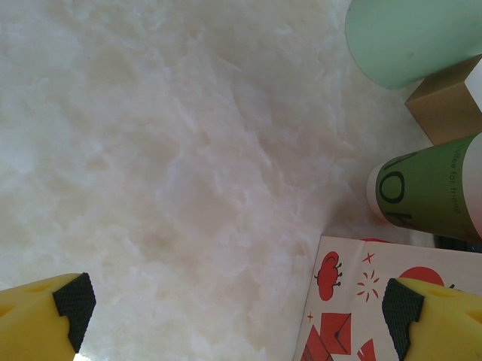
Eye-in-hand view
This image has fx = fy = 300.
What forward distance along the gripper's axis separates the fingertips from the red-and-white paper bag seen at (x=361, y=308)? Give it in mm.
=> 63
Does the TCP fall short of the printed olive-green cup seen at (x=433, y=188) after 200 millimetres along its heading? Return a boolean.
=> false
Estimate how far the printed olive-green cup seen at (x=433, y=188) sits to the left or right of the gripper tips. Give it in mm.
=> right by 138
So is the red-and-white paper bag seen at (x=361, y=308) left of the fingers, or right of them?
=> right
vertical offset, wrist-cam image, gripper line to the red-and-white paper bag seen at (x=361, y=308)
Give it in mm.
=> down by 80
